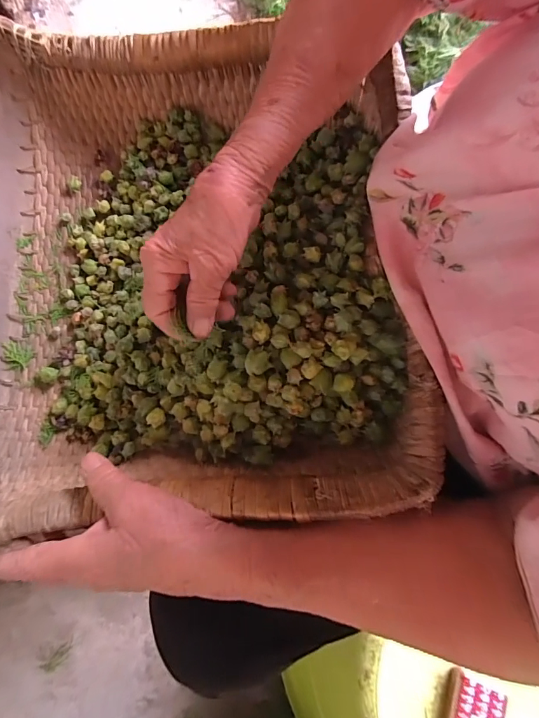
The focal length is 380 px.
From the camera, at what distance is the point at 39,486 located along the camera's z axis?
32.0cm

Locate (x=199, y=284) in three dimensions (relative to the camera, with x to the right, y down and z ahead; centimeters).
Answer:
(-4.9, -5.2, 24.5)

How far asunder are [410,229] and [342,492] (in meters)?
0.18

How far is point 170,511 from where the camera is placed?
0.815ft

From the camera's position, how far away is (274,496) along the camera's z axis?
262 mm

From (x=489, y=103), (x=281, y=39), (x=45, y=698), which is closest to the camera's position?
(x=489, y=103)

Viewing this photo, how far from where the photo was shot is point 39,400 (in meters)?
0.35

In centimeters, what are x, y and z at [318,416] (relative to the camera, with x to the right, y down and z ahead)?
(3.3, 3.9, 30.7)

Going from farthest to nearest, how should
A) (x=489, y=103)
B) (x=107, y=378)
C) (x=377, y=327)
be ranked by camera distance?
(x=107, y=378)
(x=377, y=327)
(x=489, y=103)

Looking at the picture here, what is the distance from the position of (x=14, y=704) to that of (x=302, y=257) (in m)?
0.79

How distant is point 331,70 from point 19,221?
1.105 ft

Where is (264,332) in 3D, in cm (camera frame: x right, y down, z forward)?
(-0.7, -2.4, 29.2)

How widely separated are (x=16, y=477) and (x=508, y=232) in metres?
0.41

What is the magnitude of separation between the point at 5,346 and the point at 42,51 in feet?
0.95

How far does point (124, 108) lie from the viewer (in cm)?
35.0

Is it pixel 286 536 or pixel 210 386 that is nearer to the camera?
pixel 286 536

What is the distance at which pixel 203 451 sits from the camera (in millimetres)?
321

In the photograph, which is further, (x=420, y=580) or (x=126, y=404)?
(x=126, y=404)

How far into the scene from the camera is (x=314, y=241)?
33.4 cm

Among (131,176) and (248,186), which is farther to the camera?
(131,176)

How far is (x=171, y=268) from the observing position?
0.24 metres

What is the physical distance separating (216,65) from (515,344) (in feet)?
1.05

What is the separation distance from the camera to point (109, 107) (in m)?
0.35
